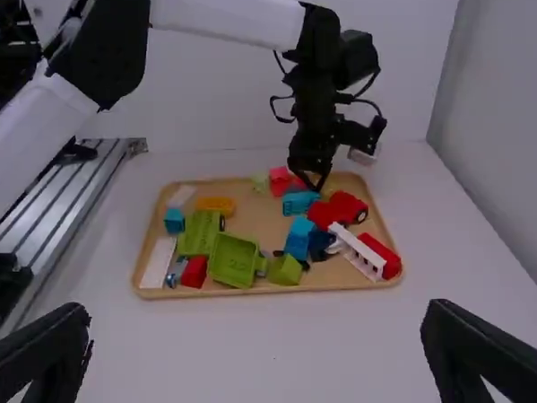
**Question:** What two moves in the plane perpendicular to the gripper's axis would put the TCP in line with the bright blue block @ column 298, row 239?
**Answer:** It's 6.2 cm to the right and 21.3 cm down in the gripper's frame.

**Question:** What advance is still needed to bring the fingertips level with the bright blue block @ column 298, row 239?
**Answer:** 36.2 cm ahead.

